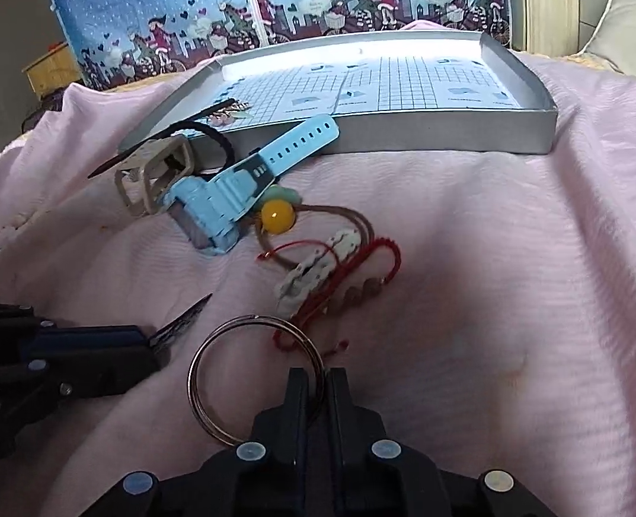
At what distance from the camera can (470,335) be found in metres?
0.112

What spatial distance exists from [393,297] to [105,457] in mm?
124

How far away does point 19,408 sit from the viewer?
75mm

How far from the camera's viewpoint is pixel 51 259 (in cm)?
18.0

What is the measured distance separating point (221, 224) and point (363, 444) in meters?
0.121

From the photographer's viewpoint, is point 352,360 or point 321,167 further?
point 321,167

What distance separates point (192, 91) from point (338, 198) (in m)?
0.307

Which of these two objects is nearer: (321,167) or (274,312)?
(274,312)

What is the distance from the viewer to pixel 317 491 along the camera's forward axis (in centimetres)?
9.1

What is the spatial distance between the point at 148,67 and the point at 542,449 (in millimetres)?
1381

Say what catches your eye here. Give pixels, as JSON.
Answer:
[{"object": "ring", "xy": [208, 396]}]

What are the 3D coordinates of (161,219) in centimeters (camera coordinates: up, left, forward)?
(2.6, 10.0, 21.8)

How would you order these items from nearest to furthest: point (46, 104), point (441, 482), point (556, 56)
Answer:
1. point (441, 482)
2. point (556, 56)
3. point (46, 104)

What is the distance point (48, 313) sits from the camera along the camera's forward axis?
15.6cm

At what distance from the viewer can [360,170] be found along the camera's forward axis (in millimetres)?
214

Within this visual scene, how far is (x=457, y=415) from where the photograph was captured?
0.302 feet

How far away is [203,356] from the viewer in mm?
131

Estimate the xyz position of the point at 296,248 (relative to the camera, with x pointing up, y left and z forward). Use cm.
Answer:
(0.5, 1.0, 16.9)
